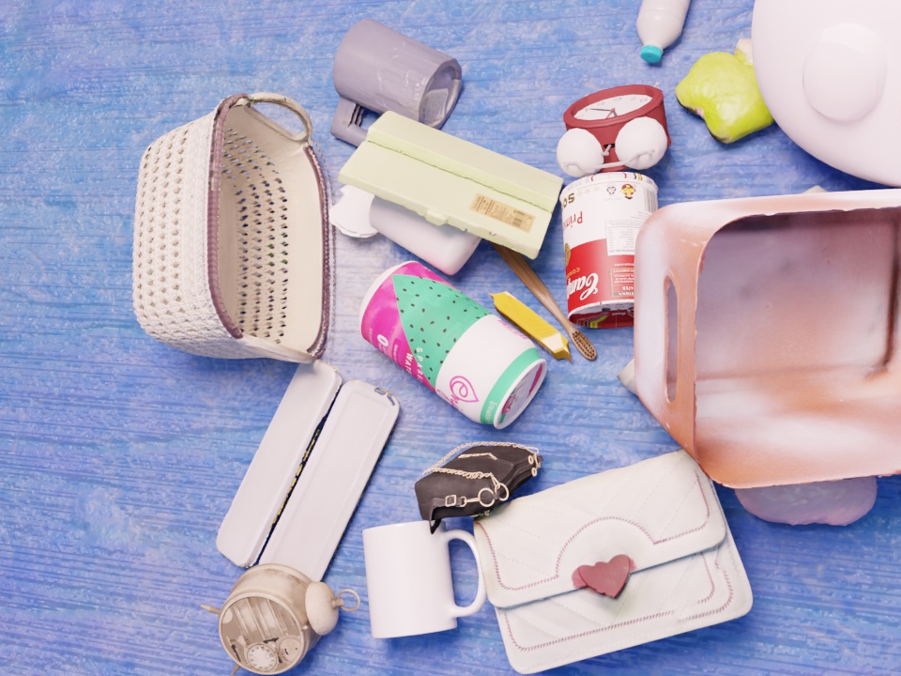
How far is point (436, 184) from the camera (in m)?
0.765
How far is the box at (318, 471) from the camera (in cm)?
82.2
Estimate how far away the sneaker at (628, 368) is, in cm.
72.6
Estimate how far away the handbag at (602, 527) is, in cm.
70.0
